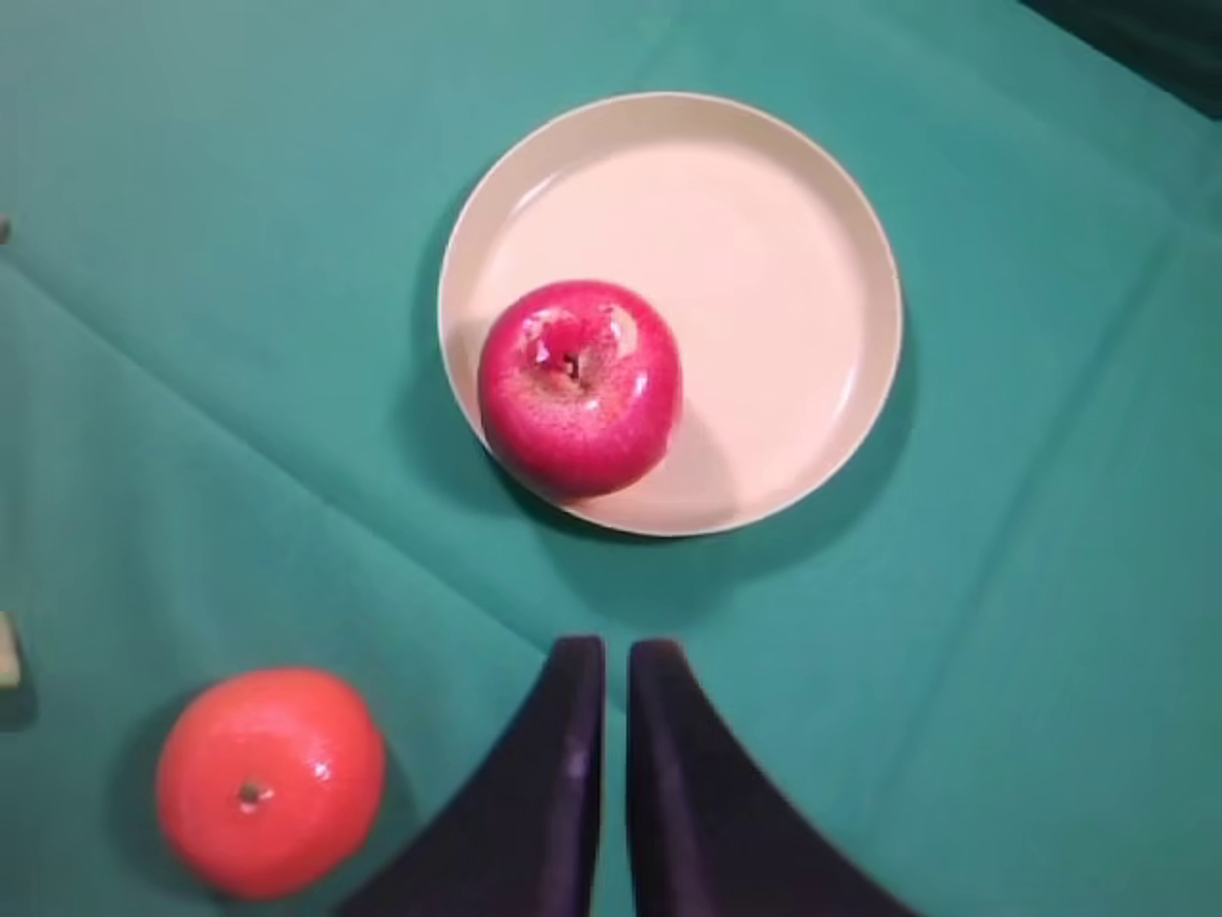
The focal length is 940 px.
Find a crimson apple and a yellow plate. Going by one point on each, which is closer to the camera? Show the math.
Crimson apple: pixel (577, 388), depth ≈ 31.3 cm
Yellow plate: pixel (766, 247), depth ≈ 39.6 cm
Comparison: 31.3 < 39.6
Closer to the camera: crimson apple
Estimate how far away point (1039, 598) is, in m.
0.373
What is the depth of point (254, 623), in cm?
36.7
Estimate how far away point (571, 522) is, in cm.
37.6
